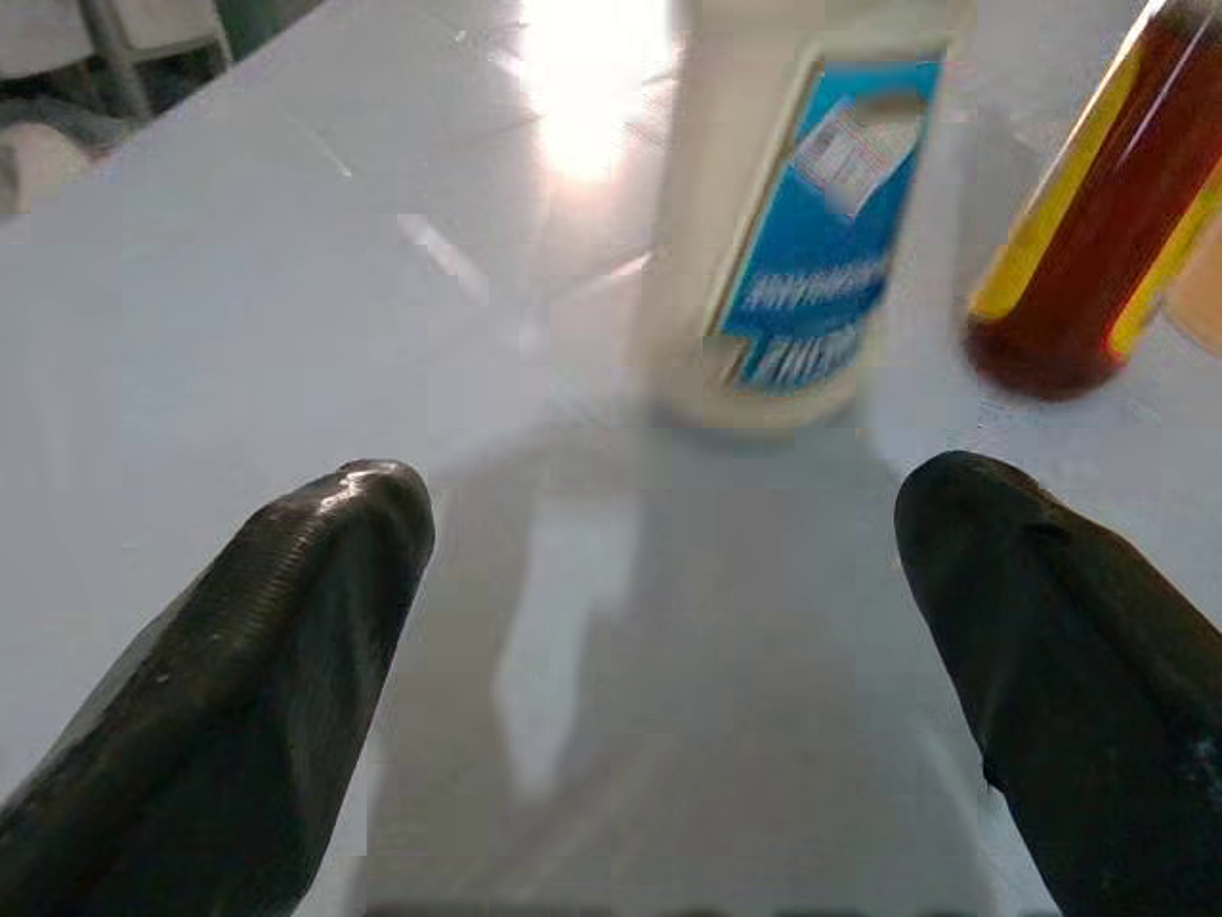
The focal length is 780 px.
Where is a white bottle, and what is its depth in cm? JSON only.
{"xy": [804, 104], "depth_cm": 11.8}
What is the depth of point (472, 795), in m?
0.122
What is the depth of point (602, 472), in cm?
17.3
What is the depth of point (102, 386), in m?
0.193
